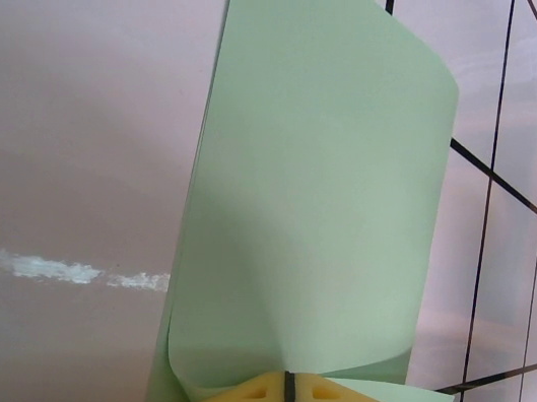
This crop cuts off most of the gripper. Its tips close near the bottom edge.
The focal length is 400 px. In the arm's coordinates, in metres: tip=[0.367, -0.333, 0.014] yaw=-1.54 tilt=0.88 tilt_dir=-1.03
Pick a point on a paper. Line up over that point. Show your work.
Paper: at (298, 276)
Going straight down, the gripper lands at: (273, 384)
Gap right in the picture ≈ 0.008 m
Gap up in the picture ≈ 0.026 m
Picture right, in the arm's axes = (cos(yaw), sin(yaw)) = (cos(-1.54), sin(-1.54)) = (0.031, -1.000)
Picture up, in the arm's axes = (-sin(yaw), cos(yaw)) = (1.000, 0.031)
Move = gap right × picture right + gap up × picture up = 0.008 × (0.031, -1.000) + 0.026 × (1.000, 0.031) = (0.026, -0.007) m
Target = tip + move = (0.367, -0.333) + (0.026, -0.007) = (0.393, -0.340) m
Length of the move = √(0.026² + (-0.007)²) = 0.027 m
Lined up before the move (within 0.02 m)? 0.027 ≥ 0.02, so no
